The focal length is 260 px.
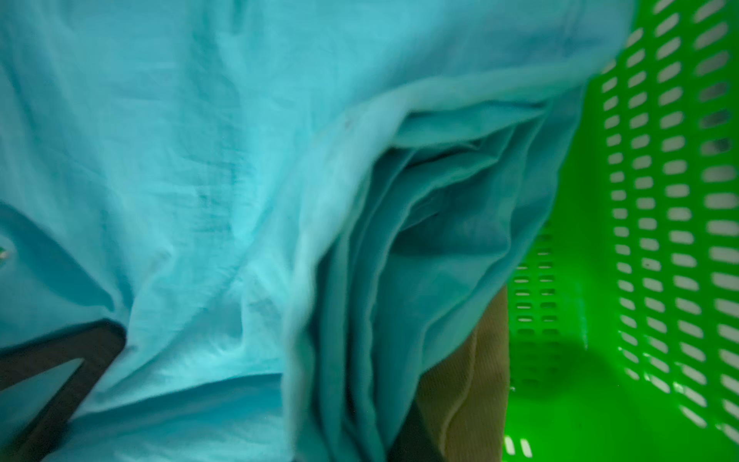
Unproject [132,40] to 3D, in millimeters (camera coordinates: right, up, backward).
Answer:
(-86, 65, -95)

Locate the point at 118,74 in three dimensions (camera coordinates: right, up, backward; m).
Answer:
(-0.093, 0.054, -0.097)

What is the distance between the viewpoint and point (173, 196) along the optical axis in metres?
0.100

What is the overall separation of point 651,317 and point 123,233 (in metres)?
0.241

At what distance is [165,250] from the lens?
105mm

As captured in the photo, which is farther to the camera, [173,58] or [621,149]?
[621,149]

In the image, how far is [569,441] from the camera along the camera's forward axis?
5.36 inches

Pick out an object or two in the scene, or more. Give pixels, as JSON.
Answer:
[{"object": "tan pants", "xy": [480, 392]}]

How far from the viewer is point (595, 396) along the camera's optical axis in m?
0.133

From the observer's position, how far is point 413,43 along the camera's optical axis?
0.241 ft

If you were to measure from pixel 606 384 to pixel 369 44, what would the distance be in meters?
0.183

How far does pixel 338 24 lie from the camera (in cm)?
8.2

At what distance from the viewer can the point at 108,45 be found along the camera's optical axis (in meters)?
0.096

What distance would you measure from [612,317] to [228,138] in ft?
0.636

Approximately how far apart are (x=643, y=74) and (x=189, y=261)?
21.2cm

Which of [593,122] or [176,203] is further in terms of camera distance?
[593,122]

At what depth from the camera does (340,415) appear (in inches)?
2.63

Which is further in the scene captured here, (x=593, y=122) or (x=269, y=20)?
(x=593, y=122)
